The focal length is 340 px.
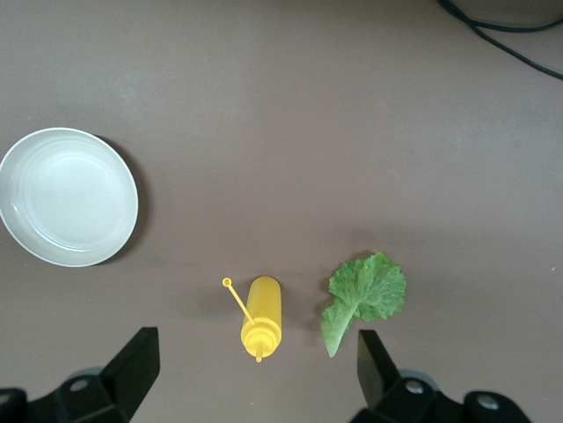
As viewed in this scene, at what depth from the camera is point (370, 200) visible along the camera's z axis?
50.8 centimetres

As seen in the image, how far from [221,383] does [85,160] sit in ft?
1.334

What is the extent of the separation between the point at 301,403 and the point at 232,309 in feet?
0.663

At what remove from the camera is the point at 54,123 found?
0.481 metres

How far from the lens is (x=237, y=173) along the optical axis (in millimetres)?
498

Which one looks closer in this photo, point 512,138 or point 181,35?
point 181,35

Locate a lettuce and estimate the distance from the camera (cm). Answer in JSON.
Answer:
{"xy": [369, 289], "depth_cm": 50.9}

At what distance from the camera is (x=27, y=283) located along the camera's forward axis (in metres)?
0.523

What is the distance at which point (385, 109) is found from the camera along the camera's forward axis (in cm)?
48.5

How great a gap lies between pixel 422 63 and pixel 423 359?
1.503 ft

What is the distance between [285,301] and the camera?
535mm

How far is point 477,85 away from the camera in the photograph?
481 mm

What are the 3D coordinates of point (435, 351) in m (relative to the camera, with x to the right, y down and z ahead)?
(0.250, 0.226, 0.554)

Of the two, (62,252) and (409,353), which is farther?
(409,353)

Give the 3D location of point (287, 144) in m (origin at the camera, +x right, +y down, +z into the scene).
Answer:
(0.005, -0.098, 0.491)

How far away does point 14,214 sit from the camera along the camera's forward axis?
0.487 m

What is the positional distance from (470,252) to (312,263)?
0.805ft
